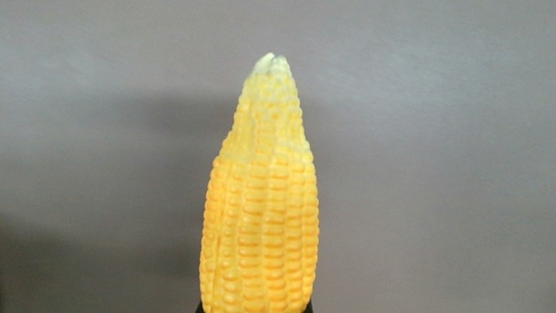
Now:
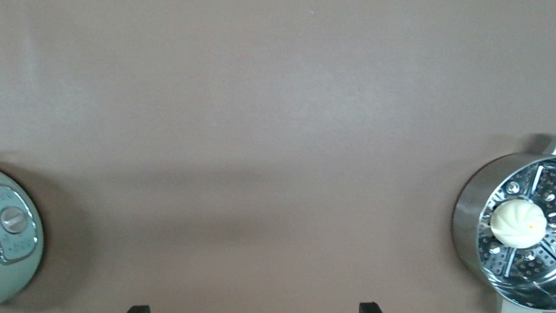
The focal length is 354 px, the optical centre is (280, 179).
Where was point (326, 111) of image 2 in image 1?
[435, 158]
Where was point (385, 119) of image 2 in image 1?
[534, 177]
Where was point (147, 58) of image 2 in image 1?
[140, 48]
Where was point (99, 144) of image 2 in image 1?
[66, 180]
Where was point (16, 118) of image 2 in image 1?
out of view
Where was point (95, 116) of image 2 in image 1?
[58, 136]
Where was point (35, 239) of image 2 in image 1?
out of view
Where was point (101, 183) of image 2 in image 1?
[69, 238]
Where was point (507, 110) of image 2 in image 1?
out of view
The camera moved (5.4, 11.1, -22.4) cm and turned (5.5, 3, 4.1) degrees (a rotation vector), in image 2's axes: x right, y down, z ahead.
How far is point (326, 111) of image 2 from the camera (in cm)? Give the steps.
Same point in image 1: (435, 158)
Lens distortion: small
With the camera's turn undone = (435, 158) rotated by (-5.5, -3, -4.1) degrees = (412, 182)
Shift in x = 412 - 326 = 86 px
Pixels from centre = 412 - 280 = 132 px
Depth = (focal length * move right - pixels from centre * move ahead) / shift = (354 * 5.4 - 132 * (-22.4)) / 86 = (1911.6 - (-2956.8)) / 86 = 4868.4 / 86 = 56.6 cm
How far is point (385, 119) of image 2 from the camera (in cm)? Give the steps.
Same point in image 1: (534, 177)
Lens distortion: small
With the camera's turn undone = (534, 177) rotated by (-5.5, -3, -4.1) degrees = (508, 194)
Shift in x = 508 - 385 = 123 px
Pixels from centre = 508 - 280 = 228 px
Depth = (focal length * move right - pixels from centre * move ahead) / shift = (354 * 5.4 - 228 * (-22.4)) / 123 = (1911.6 - (-5107.2)) / 123 = 7018.8 / 123 = 57.1 cm
